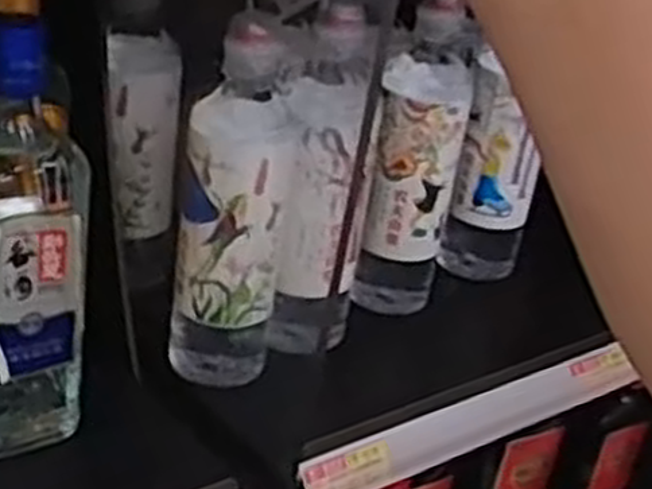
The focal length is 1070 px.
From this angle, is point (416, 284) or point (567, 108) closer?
point (567, 108)

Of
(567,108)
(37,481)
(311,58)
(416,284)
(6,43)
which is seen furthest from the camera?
(416,284)

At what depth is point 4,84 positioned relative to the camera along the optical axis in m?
0.496

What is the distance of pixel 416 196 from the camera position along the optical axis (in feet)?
2.472

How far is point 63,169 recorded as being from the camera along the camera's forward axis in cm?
55.0

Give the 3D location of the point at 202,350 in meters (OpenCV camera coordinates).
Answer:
(-0.081, 0.070, 0.704)

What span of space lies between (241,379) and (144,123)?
0.599 ft

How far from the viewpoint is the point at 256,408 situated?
669mm

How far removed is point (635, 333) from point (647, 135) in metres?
0.069

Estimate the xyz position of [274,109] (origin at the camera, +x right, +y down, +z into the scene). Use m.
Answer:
(-0.031, -0.079, 0.636)

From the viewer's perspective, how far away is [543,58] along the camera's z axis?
26.8 centimetres

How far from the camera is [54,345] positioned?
559mm

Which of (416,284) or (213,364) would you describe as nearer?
(213,364)

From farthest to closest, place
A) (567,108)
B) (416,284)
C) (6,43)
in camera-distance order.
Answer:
(416,284), (6,43), (567,108)

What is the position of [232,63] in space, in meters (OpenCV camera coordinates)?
(-0.053, -0.101, 0.607)

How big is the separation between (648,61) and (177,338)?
1.601ft

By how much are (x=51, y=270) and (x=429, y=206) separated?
1.015 feet

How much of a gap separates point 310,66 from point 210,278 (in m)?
0.153

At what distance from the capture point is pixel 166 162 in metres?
0.720

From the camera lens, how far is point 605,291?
0.314 meters

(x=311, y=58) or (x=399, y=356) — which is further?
(x=399, y=356)

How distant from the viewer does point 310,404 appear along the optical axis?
0.699m

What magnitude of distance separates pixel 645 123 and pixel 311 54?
0.420 meters
